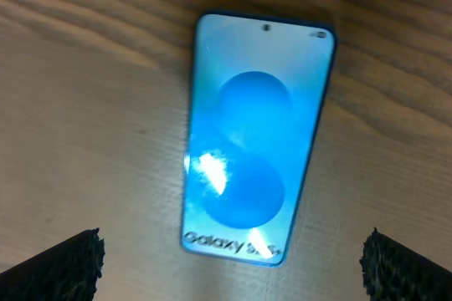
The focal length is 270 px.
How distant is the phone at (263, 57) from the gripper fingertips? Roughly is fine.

about 4 inches

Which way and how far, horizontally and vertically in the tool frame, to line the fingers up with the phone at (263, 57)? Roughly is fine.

1 inch right / 2 inches up

